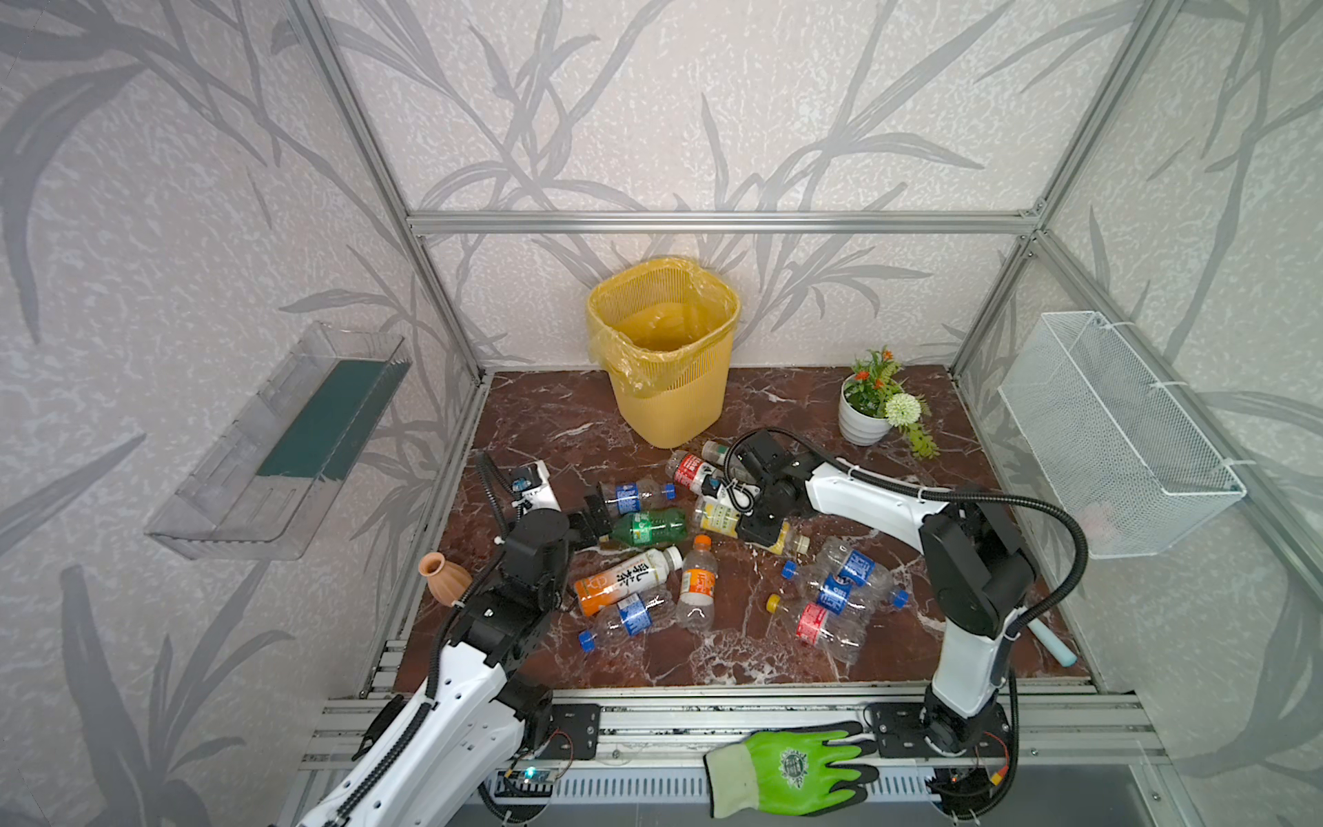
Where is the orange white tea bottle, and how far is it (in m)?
(595, 591), 0.834 m
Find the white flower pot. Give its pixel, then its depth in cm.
(863, 429), 102.4 cm
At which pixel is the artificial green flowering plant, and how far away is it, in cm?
(874, 386), 99.1 cm
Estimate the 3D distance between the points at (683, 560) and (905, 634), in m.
0.39
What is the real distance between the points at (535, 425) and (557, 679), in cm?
53.2
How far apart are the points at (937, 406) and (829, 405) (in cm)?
24.8
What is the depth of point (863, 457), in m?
1.08
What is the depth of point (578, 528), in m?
0.69
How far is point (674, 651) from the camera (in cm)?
82.8
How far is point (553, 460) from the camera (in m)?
1.07
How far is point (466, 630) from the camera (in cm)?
53.7
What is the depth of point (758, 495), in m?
0.81
